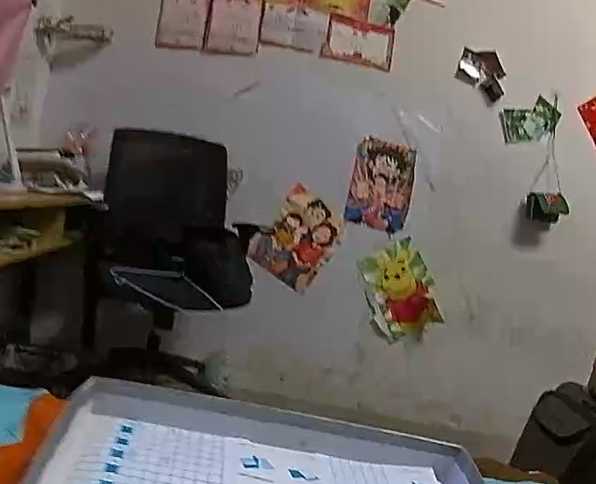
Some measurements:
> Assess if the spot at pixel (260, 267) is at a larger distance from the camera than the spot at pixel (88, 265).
Yes.
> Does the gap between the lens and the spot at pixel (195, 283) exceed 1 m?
Yes.
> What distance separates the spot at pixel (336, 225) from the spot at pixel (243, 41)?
Roughly 0.85 m.
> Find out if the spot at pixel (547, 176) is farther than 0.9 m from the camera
Yes.
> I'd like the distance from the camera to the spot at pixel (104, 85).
Roughly 2.02 m.
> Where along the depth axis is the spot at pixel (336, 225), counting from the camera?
Roughly 2.15 m.
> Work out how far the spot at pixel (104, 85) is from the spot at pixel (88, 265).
Roughly 0.83 m.
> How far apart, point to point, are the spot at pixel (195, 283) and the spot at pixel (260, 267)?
Roughly 0.56 m.
